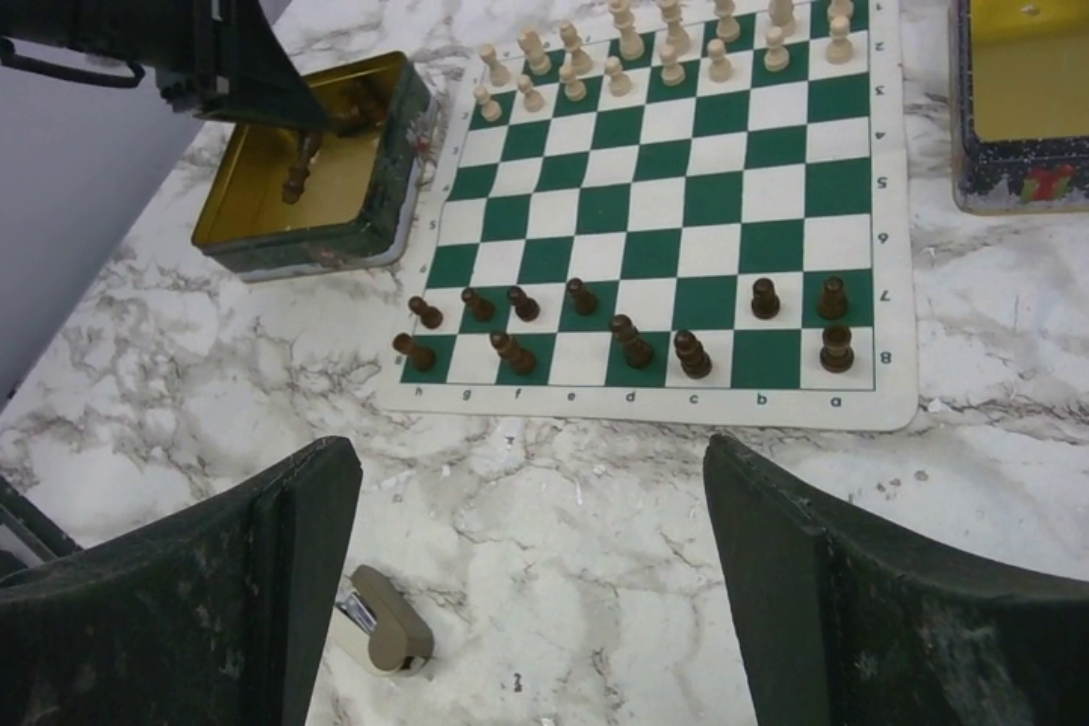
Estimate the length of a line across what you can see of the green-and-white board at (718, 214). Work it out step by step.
Actual size ≈ 33.6 cm
Edge pixels: (419, 214), (908, 214)
Size in the image = 908 - 419 = 489 px
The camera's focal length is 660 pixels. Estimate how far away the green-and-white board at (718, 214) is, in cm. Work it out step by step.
Distance = focal length * actual size / size in the image = 660 * 33.6 / 489 = 45.3 cm
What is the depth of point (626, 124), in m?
0.476
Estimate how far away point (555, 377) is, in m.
0.413
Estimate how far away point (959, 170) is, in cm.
35.1
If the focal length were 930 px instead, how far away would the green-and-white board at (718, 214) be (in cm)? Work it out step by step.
Distance = focal length * actual size / size in the image = 930 * 33.6 / 489 = 63.9 cm
